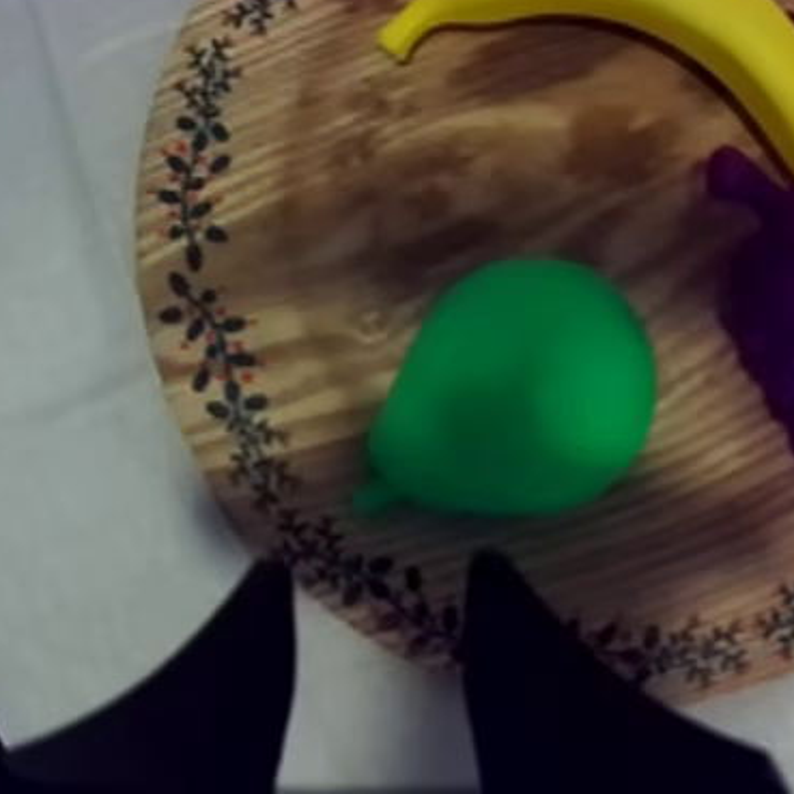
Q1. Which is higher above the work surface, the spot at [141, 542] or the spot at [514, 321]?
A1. the spot at [514, 321]

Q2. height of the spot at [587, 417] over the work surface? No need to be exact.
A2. about 2 inches

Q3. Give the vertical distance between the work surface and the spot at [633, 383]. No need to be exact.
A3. about 2 inches

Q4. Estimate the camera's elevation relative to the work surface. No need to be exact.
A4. about 10 inches

